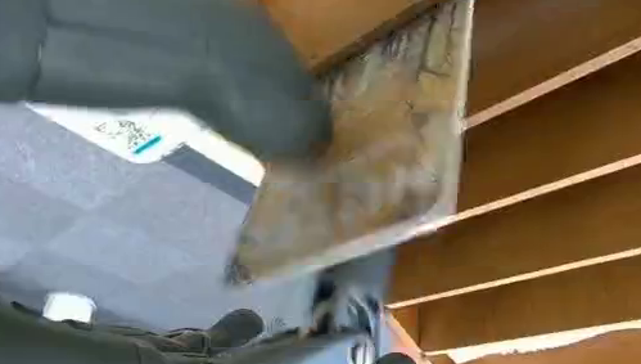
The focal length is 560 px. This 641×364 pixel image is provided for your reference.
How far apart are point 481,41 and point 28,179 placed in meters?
1.75

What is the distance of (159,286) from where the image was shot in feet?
7.43

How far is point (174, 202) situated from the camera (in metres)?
1.73

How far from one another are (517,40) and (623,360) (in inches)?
4.23

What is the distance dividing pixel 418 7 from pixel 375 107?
2.9 cm

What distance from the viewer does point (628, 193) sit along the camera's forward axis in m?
0.15

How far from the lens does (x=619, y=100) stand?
13.7 centimetres

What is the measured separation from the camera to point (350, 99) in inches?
4.77

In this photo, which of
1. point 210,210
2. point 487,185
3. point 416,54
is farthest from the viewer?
point 210,210

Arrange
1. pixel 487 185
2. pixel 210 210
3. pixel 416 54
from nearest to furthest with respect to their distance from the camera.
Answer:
pixel 416 54 < pixel 487 185 < pixel 210 210

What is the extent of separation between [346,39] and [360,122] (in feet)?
0.11

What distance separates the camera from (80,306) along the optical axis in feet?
8.00

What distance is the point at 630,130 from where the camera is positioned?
13.1 centimetres

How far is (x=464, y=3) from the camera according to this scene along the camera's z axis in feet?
0.38

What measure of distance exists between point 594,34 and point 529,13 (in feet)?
0.07

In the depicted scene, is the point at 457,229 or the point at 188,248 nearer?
the point at 457,229

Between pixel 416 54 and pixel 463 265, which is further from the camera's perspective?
pixel 463 265

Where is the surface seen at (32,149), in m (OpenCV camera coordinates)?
(-0.798, -0.088, 1.523)

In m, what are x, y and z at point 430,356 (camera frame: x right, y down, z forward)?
(0.040, 0.063, 0.197)

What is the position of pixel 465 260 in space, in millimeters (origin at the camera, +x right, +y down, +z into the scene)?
(44, 24, 171)

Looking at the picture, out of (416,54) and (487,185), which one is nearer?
(416,54)

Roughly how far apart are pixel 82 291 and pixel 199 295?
0.52m

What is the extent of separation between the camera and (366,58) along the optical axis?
129 millimetres
